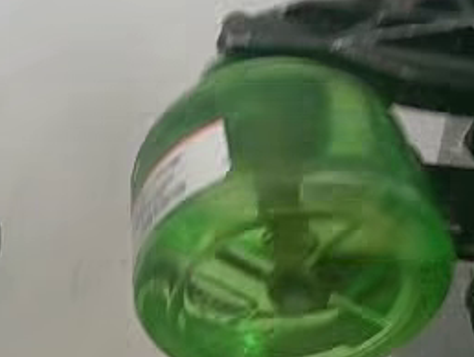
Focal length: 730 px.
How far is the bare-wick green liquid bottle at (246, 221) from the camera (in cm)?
10.7
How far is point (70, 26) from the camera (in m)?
0.250
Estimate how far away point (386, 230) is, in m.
0.101
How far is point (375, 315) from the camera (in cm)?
11.1
